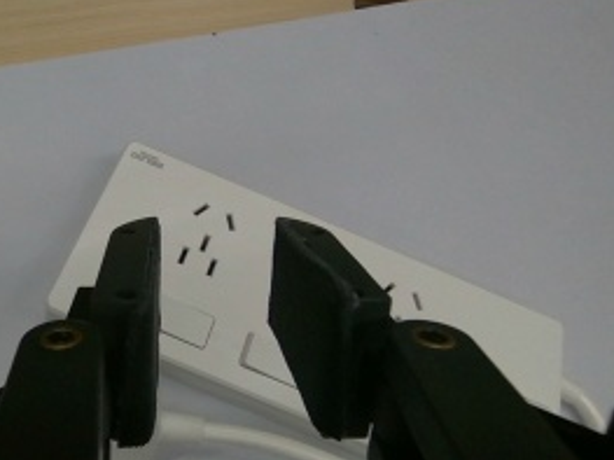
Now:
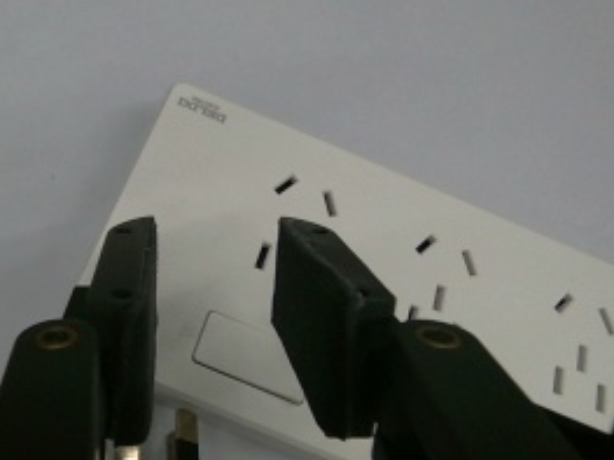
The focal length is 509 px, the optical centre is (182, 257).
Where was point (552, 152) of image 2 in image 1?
[408, 187]
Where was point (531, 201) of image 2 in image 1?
[389, 222]
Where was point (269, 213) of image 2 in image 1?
[196, 232]
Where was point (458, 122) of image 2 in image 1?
[340, 166]
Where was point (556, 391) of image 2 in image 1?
hidden
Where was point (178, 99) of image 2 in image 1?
[131, 153]
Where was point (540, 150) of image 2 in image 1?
[400, 186]
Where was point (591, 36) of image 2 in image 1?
[445, 102]
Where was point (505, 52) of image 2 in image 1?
[379, 114]
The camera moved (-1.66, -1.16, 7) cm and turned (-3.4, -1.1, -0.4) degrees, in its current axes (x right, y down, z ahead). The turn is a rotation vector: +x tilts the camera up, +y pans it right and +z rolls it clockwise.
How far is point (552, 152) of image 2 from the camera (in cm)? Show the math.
Same point in image 1: (408, 187)
Lens distortion: small
Without the rotation = (408, 187) rotated by (3.4, 1.1, 0.4) degrees = (423, 157)
Disparity in x = 423 - 552 = -129 px
Pixels from centre = 423 - 182 = 241 px
Depth = (focal length * move right - pixels from centre * move ahead) / disparity = (509 * (-1.66) - 241 * 7) / (-129) = (-844.94 - 1687) / (-129) = -2531.94 / (-129) = 19.6 cm
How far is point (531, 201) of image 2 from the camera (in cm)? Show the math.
Same point in image 1: (389, 222)
Lens distortion: small
Without the rotation = (389, 222) rotated by (3.4, 1.1, 0.4) degrees = (402, 193)
Disparity in x = 402 - 531 = -129 px
Pixels from centre = 402 - 182 = 220 px
Depth = (focal length * move right - pixels from centre * move ahead) / disparity = (509 * (-1.66) - 220 * 7) / (-129) = (-844.94 - 1540) / (-129) = -2384.94 / (-129) = 18.5 cm
